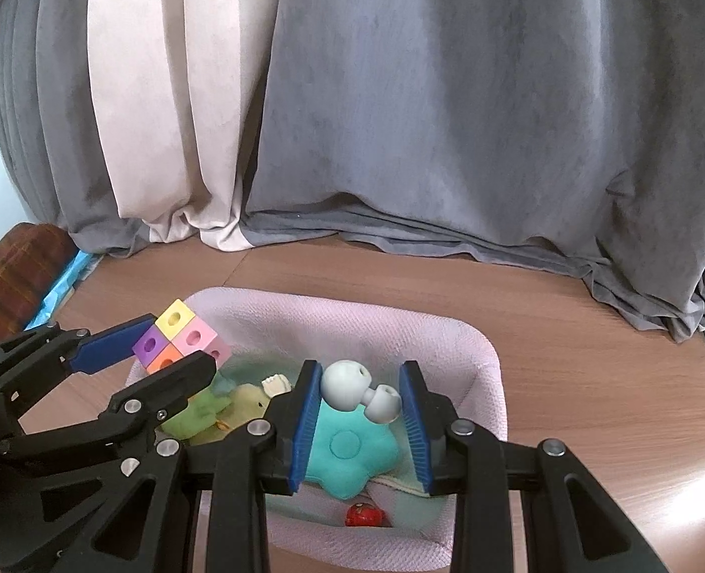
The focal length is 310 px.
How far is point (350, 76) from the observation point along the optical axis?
0.248 metres

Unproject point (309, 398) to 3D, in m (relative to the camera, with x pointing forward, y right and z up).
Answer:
(0.092, -0.014, -0.035)

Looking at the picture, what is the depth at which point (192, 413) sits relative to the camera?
0.160 meters

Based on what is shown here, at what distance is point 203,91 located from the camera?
0.272 meters

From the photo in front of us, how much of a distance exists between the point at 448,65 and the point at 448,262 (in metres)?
0.259

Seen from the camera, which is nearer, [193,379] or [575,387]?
[193,379]

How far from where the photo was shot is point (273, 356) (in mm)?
224

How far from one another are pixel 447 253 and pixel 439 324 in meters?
0.255

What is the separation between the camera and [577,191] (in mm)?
268

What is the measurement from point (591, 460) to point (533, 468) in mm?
242

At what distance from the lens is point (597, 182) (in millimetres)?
253

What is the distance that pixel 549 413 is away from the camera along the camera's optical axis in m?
0.233

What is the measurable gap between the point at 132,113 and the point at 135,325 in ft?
1.049

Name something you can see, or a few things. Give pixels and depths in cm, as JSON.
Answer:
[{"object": "teal star-shaped cushion", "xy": [347, 449], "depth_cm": 18.2}, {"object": "grey-white dumbbell-shaped toy", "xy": [359, 389], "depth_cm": 10.7}, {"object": "small red ball", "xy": [364, 515], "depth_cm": 16.1}, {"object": "wooden bench", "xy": [594, 362], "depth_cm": 26.4}]

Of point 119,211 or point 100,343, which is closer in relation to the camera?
point 100,343

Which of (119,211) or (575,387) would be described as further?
(119,211)

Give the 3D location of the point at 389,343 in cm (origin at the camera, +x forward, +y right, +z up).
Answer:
(18.5, 2.3, -3.5)

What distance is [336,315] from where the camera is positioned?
19.4 cm
